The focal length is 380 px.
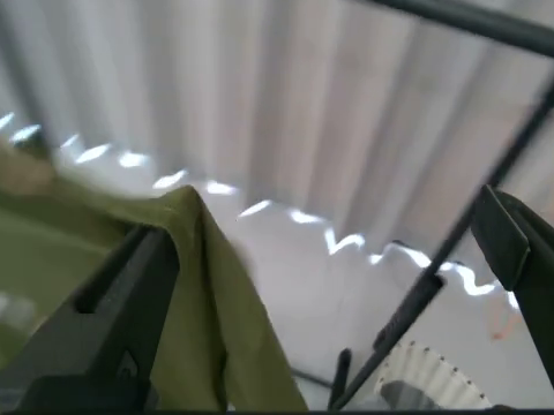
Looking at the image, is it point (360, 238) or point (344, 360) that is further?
point (360, 238)

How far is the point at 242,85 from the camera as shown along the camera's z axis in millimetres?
1286

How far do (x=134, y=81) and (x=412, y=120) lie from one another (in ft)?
3.243

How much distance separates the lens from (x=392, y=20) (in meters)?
0.963

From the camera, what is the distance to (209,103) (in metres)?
1.390

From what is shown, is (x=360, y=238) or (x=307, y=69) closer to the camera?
(x=307, y=69)

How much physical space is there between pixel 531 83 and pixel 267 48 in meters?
0.766

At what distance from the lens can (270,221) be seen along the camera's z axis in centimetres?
160.2

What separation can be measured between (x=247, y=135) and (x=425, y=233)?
782mm

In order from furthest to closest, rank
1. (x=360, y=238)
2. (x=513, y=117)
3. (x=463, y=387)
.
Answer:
(x=360, y=238)
(x=513, y=117)
(x=463, y=387)

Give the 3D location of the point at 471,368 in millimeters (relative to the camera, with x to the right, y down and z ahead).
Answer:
(676, 561, 1239)

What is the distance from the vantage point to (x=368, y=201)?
4.562ft

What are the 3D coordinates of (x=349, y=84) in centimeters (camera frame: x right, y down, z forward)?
(22.5, -38.2, 114.3)

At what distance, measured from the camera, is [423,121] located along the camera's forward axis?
1.128 metres

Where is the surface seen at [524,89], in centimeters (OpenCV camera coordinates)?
(68.0, -32.6, 96.5)

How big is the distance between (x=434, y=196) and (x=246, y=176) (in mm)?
726

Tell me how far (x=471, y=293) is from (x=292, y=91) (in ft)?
3.483

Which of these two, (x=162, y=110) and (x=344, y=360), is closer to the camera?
(x=344, y=360)

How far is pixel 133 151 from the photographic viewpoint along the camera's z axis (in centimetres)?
166.4

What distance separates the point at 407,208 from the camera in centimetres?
135.9

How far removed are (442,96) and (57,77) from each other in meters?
1.398

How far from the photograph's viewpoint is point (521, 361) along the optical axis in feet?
4.207

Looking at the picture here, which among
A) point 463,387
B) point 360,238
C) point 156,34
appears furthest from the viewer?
point 360,238
